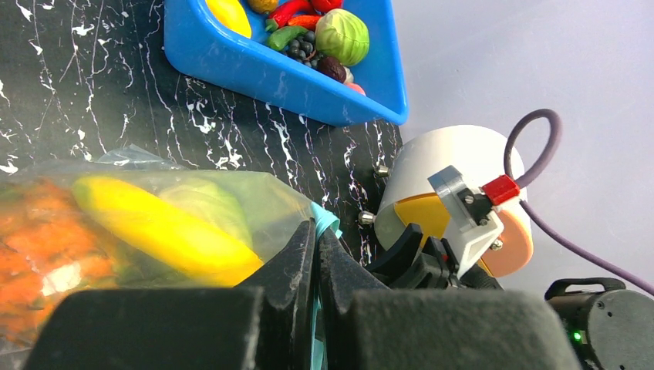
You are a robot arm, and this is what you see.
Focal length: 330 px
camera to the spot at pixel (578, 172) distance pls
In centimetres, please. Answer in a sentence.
The spot at pixel (578, 172) lies at roughly 63.5 centimetres from the camera.
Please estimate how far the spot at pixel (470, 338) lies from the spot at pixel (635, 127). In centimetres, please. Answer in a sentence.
The real-world distance between the spot at pixel (470, 338) and the spot at pixel (635, 127) is approximately 77.6 centimetres.
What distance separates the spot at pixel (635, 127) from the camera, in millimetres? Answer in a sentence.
The distance from the camera to the spot at pixel (635, 127) is 578 millimetres.
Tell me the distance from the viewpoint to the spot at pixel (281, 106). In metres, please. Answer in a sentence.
The z-distance from the camera to the spot at pixel (281, 106) is 0.512 metres.
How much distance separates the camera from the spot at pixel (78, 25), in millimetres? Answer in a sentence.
Measured from the camera, the spot at pixel (78, 25) is 328 millimetres away.
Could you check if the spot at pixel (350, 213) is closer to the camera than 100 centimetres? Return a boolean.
True
